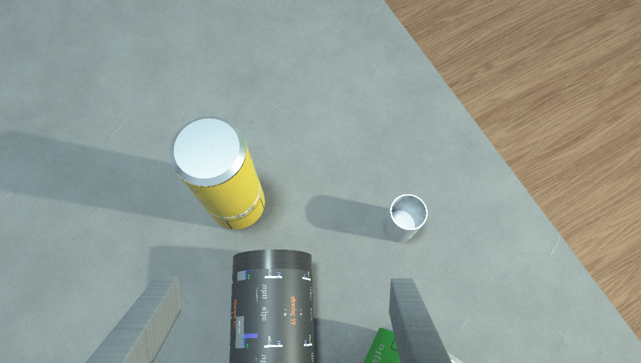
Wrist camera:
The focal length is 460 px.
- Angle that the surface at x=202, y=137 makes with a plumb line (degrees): 90 deg
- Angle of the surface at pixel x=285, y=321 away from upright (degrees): 68 deg
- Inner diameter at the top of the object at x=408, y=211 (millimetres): 29 millimeters
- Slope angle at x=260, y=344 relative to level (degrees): 10 deg
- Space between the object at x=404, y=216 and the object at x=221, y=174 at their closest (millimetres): 113 millimeters
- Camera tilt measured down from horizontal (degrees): 71 deg
